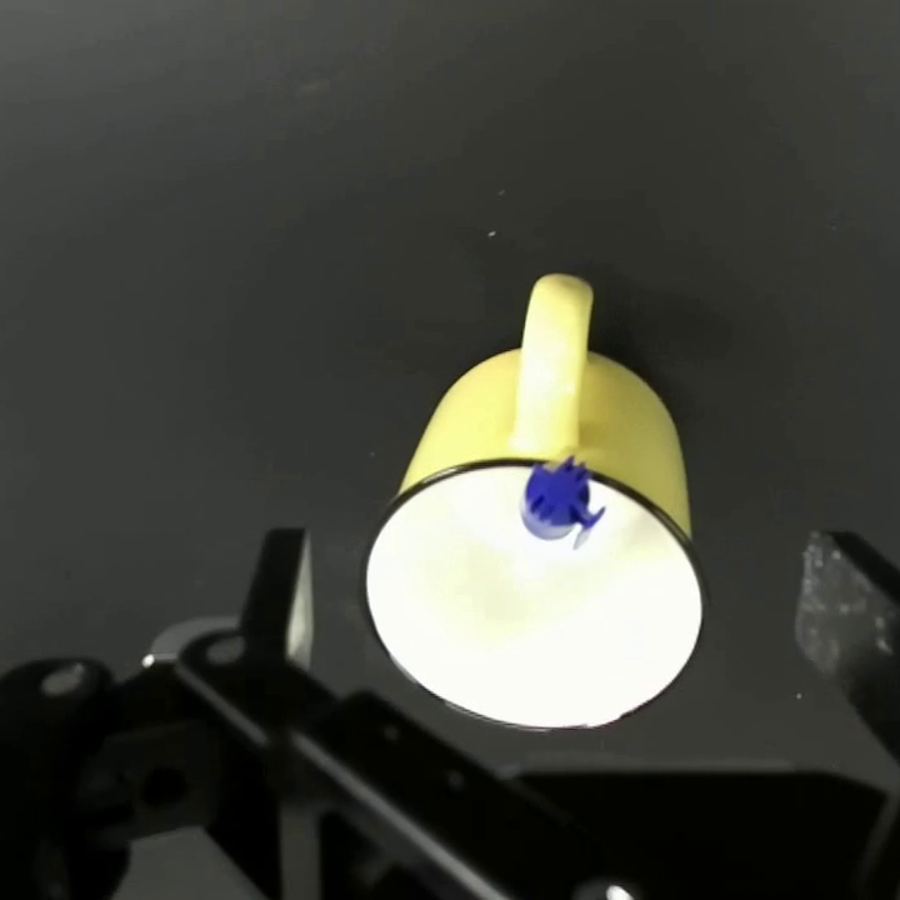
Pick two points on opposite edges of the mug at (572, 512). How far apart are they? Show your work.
Real size ≈ 12.0 cm
Opposite edges: (476, 714), (637, 377)
Size in the image = sqrt((637 - 476)^2 + (714 - 377)^2) = 373 px
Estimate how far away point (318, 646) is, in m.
0.41
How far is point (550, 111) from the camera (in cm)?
27.4
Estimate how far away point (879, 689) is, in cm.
13.6
